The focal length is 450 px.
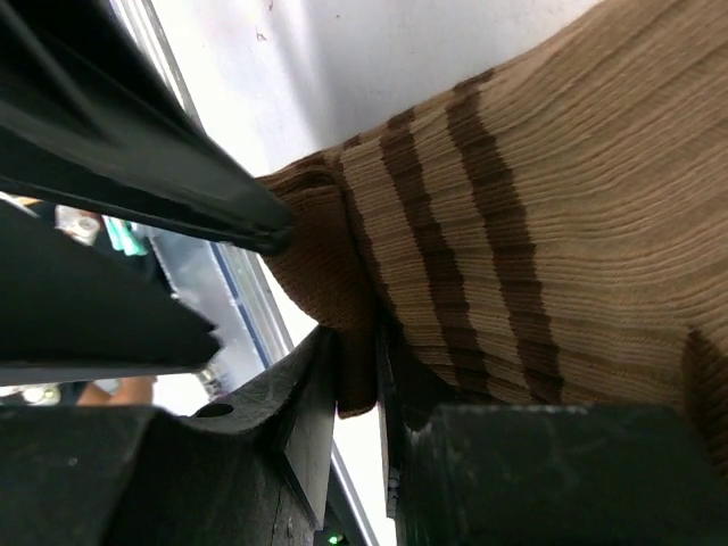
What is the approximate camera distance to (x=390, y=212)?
11.2 centimetres

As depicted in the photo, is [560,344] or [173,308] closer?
[560,344]

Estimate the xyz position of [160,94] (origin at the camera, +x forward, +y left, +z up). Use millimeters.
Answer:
(92, 44, 36)

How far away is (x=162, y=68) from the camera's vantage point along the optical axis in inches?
9.93

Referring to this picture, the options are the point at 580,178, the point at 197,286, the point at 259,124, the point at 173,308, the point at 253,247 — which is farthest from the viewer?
the point at 197,286

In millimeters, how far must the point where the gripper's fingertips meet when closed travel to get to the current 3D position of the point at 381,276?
31

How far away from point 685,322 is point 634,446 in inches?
1.54

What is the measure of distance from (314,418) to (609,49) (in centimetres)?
9.4

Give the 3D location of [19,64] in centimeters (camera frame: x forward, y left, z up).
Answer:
(7.1, 5.7, 3.3)

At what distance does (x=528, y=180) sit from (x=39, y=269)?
4.17 inches

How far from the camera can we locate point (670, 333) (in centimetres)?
6.5

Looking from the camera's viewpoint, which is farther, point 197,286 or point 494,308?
point 197,286

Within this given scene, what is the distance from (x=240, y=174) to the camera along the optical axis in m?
0.093

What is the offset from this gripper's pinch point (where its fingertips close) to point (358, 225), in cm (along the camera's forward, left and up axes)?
(-2.7, -0.1, 3.1)

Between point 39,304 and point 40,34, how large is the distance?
0.175ft

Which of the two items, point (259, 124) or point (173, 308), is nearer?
point (173, 308)

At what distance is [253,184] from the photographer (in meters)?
0.092

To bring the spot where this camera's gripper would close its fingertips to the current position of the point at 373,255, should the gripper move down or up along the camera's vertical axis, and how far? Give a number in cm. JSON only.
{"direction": "up", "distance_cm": 2.3}

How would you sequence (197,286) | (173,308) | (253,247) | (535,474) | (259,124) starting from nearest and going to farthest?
(535,474) → (253,247) → (173,308) → (259,124) → (197,286)

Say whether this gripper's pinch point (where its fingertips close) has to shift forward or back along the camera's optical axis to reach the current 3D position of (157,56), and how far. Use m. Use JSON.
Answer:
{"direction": "forward", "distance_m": 0.101}

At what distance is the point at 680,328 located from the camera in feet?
0.206

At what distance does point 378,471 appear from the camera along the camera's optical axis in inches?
9.51

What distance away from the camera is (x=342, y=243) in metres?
0.127

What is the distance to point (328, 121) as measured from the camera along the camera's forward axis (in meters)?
0.134

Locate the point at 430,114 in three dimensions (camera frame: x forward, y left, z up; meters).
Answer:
(0.090, -0.012, 0.032)

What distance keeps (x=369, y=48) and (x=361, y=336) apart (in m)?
0.077

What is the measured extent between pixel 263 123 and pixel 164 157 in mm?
100
